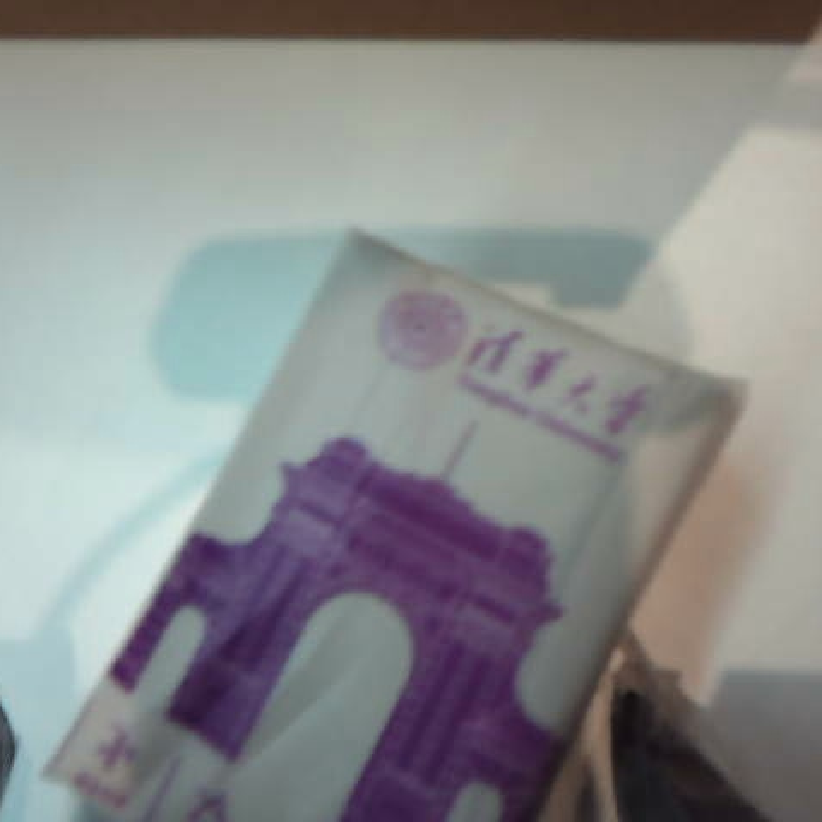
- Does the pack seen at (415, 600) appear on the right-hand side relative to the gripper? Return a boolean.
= true
